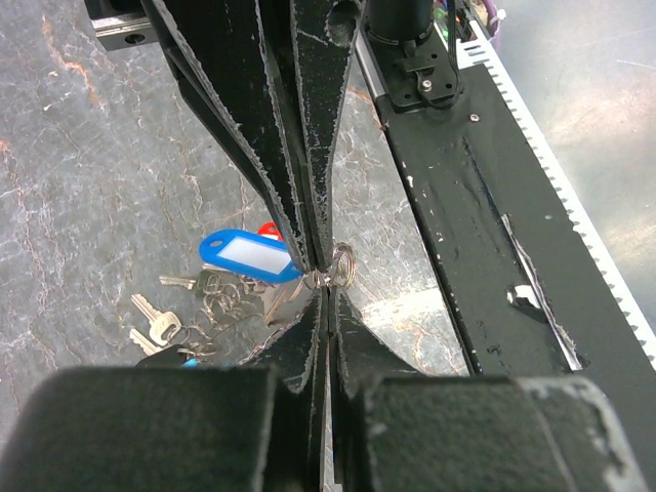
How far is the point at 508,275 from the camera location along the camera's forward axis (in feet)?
1.01

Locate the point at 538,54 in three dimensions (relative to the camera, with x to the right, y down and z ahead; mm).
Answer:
(201, -189, 390)

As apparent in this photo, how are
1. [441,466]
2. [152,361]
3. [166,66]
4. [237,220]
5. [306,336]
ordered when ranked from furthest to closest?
[166,66] > [237,220] > [152,361] > [306,336] > [441,466]

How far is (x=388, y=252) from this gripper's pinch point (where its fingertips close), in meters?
0.18

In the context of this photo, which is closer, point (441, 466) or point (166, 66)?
point (441, 466)

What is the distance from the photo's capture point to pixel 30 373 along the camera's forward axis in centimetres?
30.5

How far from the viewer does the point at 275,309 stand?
30.3 centimetres

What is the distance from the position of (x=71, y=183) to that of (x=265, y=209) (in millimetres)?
190

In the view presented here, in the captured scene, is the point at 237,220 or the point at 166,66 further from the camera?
the point at 166,66

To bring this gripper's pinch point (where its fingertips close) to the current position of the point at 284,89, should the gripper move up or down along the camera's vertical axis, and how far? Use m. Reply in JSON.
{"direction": "up", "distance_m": 0.056}

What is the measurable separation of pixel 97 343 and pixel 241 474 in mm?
338

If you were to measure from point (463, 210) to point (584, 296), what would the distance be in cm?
10.9

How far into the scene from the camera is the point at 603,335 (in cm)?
28.4

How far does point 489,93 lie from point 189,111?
11.36 inches

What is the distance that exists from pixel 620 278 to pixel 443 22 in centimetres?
29.7

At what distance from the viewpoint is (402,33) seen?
0.38 metres

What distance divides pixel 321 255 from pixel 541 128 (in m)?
0.31

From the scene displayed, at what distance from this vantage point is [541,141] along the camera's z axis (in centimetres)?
35.1

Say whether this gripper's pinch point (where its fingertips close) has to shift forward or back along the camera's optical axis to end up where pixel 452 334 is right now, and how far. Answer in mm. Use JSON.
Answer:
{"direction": "forward", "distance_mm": 146}

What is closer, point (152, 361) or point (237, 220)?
point (152, 361)

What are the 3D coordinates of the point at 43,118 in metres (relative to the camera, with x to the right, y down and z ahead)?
(-0.296, -0.131, 0.405)

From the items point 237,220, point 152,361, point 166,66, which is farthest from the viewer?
point 166,66

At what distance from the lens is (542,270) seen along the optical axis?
306 mm

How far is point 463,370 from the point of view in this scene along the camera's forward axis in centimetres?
28.6

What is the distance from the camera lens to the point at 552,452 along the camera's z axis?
0.03 metres

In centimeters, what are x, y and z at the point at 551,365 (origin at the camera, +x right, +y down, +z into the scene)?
(15.3, 8.3, 28.0)

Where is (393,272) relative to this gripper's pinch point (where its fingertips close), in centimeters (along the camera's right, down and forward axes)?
(4.8, 0.1, 16.8)
